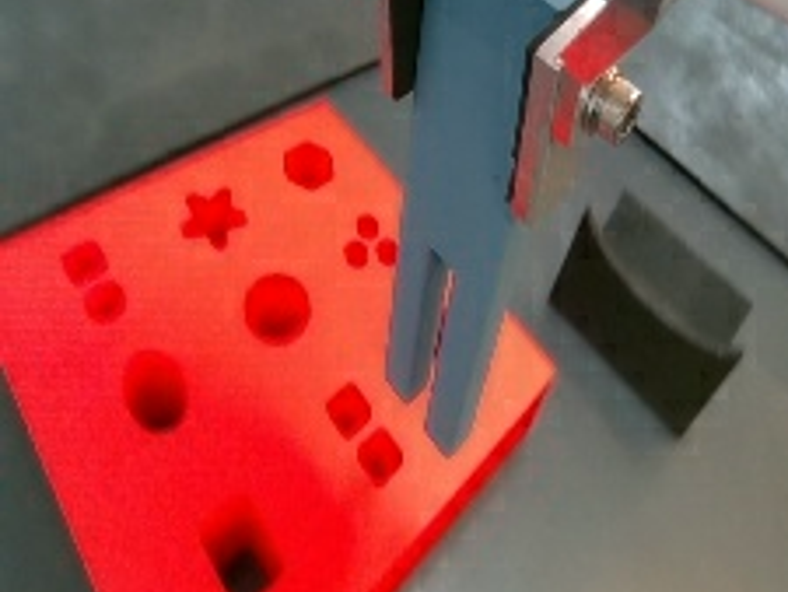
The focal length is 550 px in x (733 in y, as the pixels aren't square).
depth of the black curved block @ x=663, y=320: 14 inches
